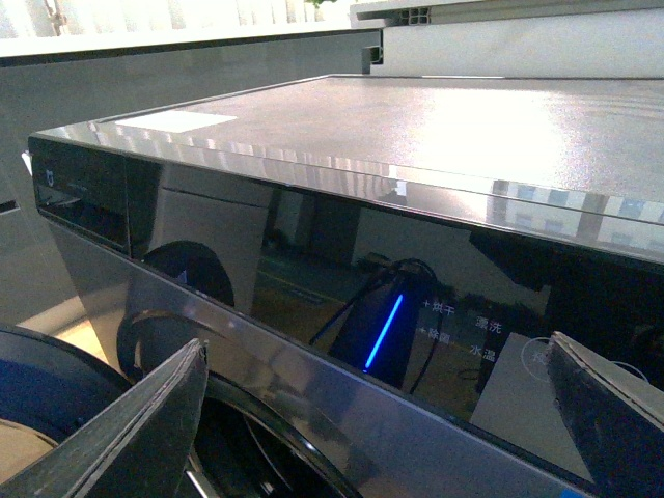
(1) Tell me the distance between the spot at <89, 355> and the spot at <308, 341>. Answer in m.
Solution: 0.352m
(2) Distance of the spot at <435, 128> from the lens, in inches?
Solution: 13.1in
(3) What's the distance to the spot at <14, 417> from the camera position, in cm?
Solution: 42.8cm
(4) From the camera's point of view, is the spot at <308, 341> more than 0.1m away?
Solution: yes
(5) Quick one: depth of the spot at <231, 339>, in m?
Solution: 0.313m
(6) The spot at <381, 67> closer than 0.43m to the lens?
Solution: no
